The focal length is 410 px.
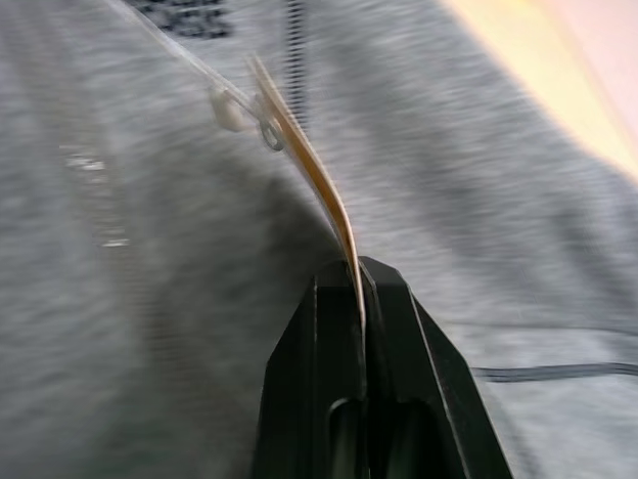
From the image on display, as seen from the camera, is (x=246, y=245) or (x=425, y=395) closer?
(x=425, y=395)

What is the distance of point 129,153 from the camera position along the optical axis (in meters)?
0.092

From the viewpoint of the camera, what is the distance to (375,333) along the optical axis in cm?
6.7

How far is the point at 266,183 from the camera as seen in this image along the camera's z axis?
0.333 ft

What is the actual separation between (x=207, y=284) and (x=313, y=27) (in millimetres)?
83

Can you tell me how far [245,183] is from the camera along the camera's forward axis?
10.0 centimetres

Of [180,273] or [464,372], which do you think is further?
[180,273]

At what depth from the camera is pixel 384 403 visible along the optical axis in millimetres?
61

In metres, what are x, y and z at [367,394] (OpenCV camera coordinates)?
(0.008, 0.025, 0.065)

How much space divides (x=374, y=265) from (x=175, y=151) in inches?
2.16

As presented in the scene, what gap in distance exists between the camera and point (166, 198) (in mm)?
93

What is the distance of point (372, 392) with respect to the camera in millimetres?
64

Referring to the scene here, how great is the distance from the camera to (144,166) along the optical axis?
9.3cm

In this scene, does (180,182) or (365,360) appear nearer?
(365,360)

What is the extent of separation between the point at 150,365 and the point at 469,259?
88 mm

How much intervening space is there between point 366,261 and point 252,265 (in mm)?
29

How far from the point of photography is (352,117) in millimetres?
118

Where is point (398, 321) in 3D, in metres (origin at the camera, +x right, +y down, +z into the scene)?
(0.013, 0.014, 0.068)

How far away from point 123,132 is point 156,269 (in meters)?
0.034

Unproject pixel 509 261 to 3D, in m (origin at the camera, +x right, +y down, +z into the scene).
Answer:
(0.057, 0.007, 0.120)
